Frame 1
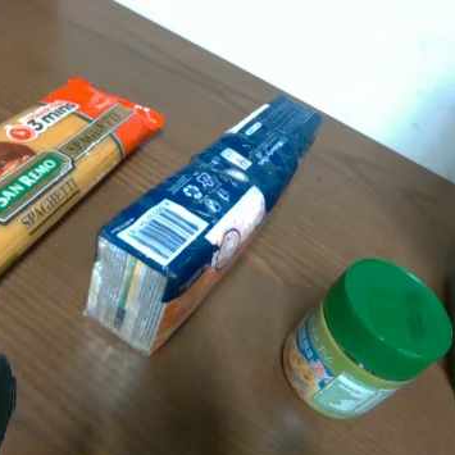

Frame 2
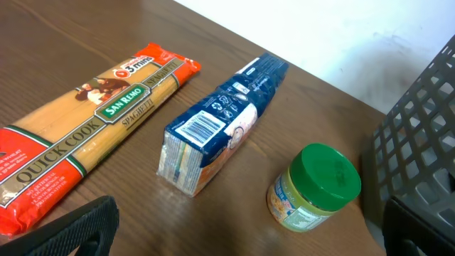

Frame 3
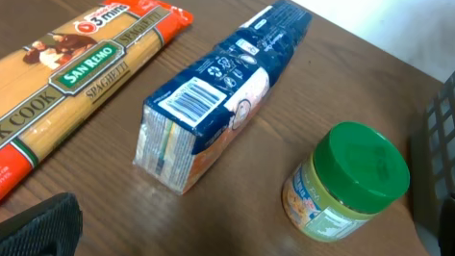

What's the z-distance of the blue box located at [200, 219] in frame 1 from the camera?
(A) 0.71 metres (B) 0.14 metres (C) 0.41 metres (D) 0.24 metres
D
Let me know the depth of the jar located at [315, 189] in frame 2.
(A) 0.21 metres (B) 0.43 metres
A
